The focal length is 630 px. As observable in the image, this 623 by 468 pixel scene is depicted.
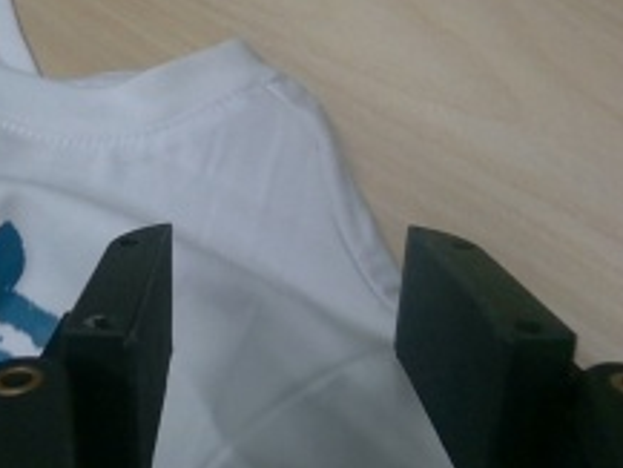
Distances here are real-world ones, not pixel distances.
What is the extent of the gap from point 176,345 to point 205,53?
0.086 m

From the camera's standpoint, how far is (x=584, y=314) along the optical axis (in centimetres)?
13.9

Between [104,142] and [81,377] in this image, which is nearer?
[81,377]

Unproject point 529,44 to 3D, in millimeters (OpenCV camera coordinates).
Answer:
(53, -47, 162)

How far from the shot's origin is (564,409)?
75 mm

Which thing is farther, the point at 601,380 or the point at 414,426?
the point at 414,426

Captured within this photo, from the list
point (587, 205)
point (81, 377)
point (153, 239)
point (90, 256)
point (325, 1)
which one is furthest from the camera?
point (325, 1)

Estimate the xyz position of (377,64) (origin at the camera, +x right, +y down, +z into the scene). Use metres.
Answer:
(0.016, -0.044, 0.165)

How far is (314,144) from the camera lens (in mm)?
159

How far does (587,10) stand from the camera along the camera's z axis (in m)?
0.164

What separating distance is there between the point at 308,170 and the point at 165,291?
0.238 feet

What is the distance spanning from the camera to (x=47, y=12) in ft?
0.602

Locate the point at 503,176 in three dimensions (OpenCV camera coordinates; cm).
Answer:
(4.4, -1.3, 15.1)

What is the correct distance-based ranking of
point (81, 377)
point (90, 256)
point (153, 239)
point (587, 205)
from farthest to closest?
point (587, 205) → point (90, 256) → point (153, 239) → point (81, 377)

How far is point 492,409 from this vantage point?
76 millimetres

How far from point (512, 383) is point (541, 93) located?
103mm

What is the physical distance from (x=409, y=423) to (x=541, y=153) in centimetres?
7.3

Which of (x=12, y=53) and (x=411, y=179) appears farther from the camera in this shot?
(x=12, y=53)

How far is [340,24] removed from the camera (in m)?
0.170

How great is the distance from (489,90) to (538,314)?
94 millimetres

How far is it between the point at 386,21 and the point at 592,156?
2.41 inches

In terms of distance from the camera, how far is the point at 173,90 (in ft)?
0.534

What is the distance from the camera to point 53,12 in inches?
7.21
